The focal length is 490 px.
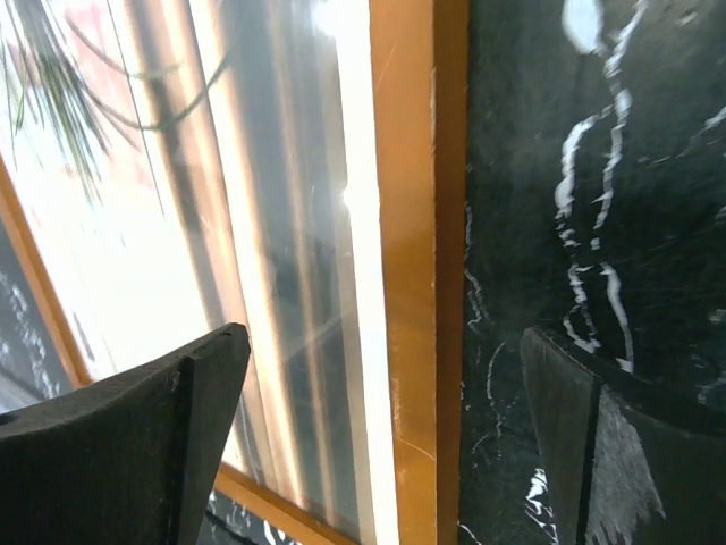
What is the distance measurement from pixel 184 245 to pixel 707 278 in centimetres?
21.9

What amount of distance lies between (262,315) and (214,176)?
65 millimetres

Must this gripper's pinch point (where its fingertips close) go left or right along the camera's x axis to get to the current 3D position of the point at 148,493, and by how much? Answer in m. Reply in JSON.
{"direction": "left", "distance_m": 0.046}

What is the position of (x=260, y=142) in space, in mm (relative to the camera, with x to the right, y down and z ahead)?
(-38, -49, 190)

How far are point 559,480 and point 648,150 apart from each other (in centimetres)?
8.3

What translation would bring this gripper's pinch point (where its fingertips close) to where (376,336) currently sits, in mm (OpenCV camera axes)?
(-1, 6, 41)

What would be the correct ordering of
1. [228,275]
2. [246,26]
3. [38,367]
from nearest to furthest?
[246,26]
[228,275]
[38,367]

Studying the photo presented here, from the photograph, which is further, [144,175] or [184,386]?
[144,175]

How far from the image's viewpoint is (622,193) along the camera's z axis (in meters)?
0.123

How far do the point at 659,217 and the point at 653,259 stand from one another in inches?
0.46

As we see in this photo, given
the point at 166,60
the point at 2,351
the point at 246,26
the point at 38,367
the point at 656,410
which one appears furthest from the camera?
the point at 2,351

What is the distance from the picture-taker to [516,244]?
148 mm

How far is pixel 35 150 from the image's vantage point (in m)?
0.301

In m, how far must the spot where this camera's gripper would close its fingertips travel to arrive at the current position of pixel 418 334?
0.030

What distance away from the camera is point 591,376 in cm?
9.5

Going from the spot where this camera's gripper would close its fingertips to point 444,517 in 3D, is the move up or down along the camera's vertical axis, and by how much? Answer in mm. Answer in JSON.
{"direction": "down", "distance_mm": 88}

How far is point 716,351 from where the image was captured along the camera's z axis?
0.403 feet

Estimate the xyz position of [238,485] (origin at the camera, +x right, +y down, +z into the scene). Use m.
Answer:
(-0.076, 0.131, 0.308)

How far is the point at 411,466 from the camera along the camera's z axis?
20.6cm

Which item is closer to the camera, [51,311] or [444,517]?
[444,517]

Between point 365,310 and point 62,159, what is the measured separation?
20.7 cm

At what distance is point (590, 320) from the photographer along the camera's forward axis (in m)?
0.142

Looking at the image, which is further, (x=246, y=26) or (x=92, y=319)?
(x=92, y=319)

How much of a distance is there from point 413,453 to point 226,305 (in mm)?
114

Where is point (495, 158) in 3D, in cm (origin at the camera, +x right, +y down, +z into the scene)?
(3.9, -3.3, 14.1)

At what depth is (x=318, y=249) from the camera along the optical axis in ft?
0.631

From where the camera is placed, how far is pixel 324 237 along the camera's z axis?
0.616ft
